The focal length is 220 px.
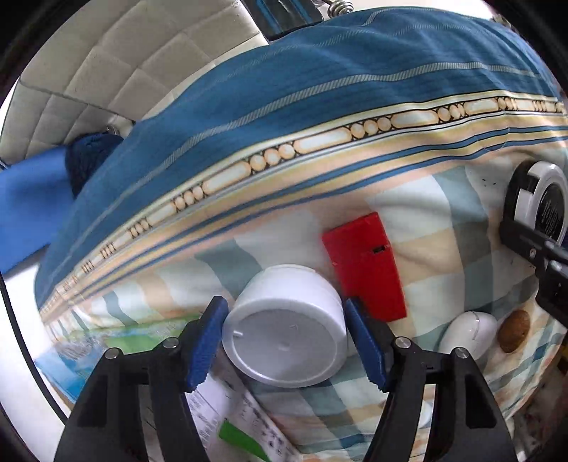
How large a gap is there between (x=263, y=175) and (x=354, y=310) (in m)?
0.082

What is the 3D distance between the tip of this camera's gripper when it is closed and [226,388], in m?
0.095

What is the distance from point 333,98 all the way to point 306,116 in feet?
0.057

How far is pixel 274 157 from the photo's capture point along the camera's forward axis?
0.347 feet

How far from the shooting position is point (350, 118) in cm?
9.3

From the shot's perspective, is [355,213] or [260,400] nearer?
[355,213]

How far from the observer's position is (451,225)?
3.80 inches

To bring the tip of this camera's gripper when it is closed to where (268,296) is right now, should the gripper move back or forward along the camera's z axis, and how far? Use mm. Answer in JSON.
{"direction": "back", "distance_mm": 36}

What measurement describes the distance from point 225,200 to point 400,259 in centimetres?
10.3

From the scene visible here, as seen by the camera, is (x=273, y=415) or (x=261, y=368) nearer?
(x=261, y=368)

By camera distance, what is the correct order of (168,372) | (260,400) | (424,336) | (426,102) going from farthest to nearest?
(260,400) > (424,336) > (426,102) > (168,372)

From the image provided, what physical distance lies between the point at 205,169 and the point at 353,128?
0.084 metres

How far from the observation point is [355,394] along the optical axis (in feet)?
0.450

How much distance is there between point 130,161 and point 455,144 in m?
0.207

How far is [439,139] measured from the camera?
8.3 centimetres

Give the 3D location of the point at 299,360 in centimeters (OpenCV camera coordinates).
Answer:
(0.8, 6.1, 10.1)

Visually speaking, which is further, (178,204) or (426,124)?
(178,204)

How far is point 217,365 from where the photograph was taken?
0.452ft

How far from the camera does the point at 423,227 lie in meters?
0.101

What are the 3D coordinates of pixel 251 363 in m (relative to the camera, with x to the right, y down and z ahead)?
(-0.018, 0.064, 0.102)

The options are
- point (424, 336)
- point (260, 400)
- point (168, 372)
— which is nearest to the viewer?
point (168, 372)

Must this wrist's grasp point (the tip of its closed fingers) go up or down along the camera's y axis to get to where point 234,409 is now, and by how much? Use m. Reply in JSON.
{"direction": "down", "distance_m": 0.104}

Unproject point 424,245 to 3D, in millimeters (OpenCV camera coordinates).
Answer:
(77, 2, 103)

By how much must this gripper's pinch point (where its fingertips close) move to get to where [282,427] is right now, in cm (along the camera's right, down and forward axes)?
(-0.3, 15.9, 3.6)

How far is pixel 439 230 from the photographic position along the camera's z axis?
0.325 ft

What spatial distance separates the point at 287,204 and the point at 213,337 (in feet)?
0.247

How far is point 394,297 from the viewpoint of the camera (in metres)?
0.112
